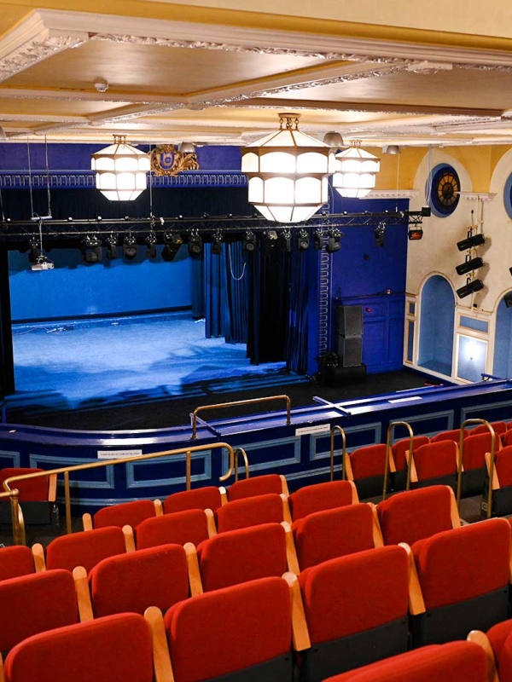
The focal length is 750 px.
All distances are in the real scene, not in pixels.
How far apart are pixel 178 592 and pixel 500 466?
3478mm

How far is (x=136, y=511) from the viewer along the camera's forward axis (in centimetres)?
539

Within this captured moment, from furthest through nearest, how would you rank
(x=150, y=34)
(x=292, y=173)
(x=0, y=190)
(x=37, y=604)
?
(x=0, y=190), (x=292, y=173), (x=37, y=604), (x=150, y=34)

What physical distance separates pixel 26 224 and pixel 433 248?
7619 millimetres

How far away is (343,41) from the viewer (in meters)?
2.02

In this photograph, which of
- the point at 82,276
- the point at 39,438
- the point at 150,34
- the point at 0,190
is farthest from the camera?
the point at 82,276

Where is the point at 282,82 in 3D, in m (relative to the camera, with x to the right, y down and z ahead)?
(0.10, -1.01, 2.94)

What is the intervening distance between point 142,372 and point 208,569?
432 inches

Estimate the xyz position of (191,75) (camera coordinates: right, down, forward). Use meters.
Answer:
(-0.25, -1.04, 2.95)

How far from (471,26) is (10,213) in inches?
418

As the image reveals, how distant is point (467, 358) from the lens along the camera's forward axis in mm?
13859

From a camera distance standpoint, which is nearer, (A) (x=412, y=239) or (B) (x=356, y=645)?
(B) (x=356, y=645)

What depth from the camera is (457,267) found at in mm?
13266

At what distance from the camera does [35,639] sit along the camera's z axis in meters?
2.88

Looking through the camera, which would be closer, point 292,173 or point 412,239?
point 292,173

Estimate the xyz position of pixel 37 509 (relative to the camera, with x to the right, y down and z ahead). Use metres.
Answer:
(-2.06, 1.59, 7.12)

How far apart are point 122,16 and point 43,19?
0.60ft

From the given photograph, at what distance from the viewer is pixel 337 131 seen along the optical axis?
23.6 ft

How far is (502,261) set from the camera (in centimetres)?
1294

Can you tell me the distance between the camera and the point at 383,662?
9.07ft

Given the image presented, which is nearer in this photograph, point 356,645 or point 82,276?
point 356,645

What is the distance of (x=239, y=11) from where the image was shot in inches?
72.9

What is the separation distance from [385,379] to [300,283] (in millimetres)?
2513
